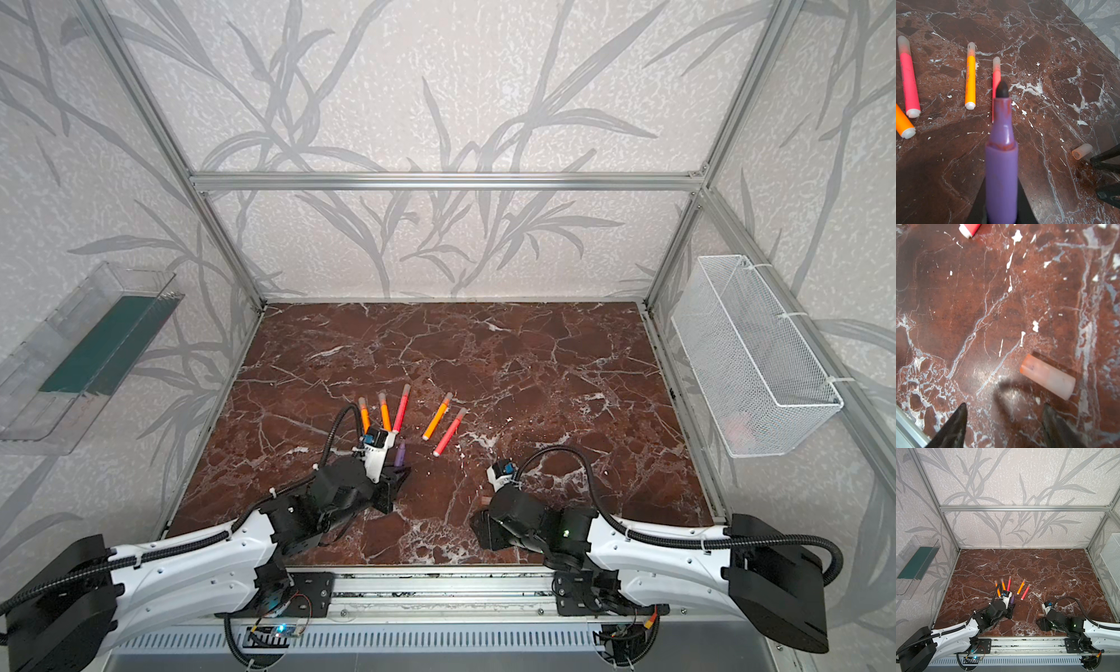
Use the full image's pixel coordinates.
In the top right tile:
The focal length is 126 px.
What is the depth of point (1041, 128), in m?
0.223
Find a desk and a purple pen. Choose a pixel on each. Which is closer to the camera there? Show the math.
Desk: at (1056, 58), depth: about 34.2 cm
Purple pen: at (1001, 164), depth: about 5.2 cm
Comparison: 5.2 < 34.2
Closer: purple pen
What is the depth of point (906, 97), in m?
0.161
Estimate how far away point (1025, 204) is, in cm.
6.7
